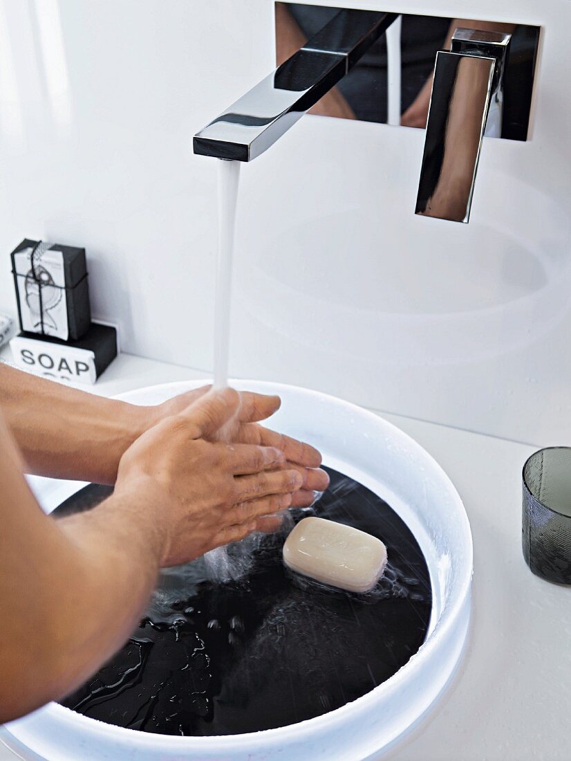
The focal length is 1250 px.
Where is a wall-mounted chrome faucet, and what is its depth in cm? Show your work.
Position in the image: (455, 99)
Edge pixels: (196, 136), (531, 93)
Size in pixels = √((531 − 196)² + (136 − 93)²) = 338 px
Real size ≈ 24.5 cm
Depth = focal length × real size ÷ size in pixels = 1250 × 24.5 ÷ 338 = 90.6 cm
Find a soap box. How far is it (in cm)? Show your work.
Position in the image: (67, 354)
Edge pixels: (12, 356), (116, 351)
Size in pixels = √((116 − 12)² + (356 − 351)²) = 104 px
Real size ≈ 10.5 cm
Depth = focal length × real size ÷ size in pixels = 1250 × 10.5 ÷ 104 = 126.2 cm
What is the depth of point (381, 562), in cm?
103.2
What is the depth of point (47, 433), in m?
1.054
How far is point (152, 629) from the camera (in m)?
0.980
